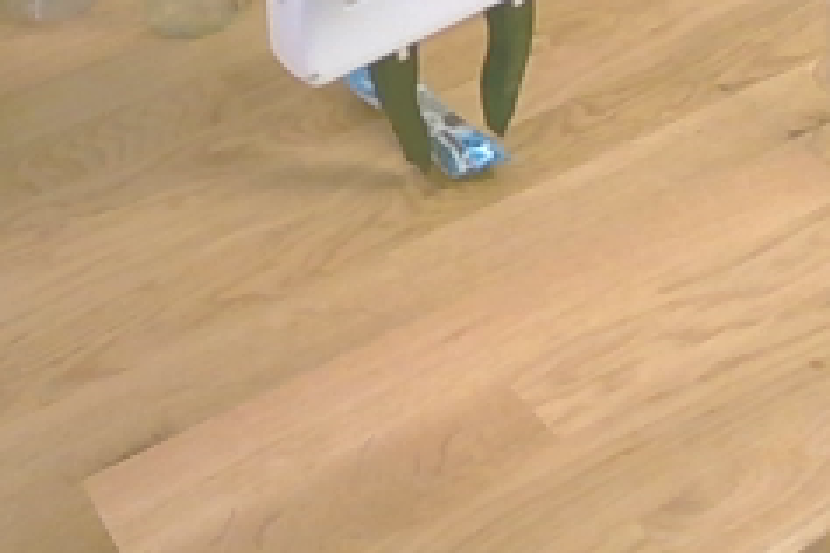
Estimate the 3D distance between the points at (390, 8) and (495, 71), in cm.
11.7
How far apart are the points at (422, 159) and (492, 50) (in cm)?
7.2
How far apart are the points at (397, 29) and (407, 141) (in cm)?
8.1
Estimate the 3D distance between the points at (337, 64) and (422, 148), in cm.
9.8
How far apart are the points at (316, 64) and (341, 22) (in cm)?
2.4
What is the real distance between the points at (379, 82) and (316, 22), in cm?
8.0
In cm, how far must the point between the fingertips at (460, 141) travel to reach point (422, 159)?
3.6
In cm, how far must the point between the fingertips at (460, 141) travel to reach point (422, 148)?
3.9
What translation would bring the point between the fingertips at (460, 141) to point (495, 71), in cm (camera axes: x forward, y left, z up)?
-1.1, -1.8, 4.0
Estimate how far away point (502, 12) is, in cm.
73.3
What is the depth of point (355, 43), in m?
0.68
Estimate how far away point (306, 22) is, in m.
0.65
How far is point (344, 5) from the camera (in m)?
0.66
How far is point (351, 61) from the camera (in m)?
0.68
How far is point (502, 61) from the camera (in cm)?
75.6
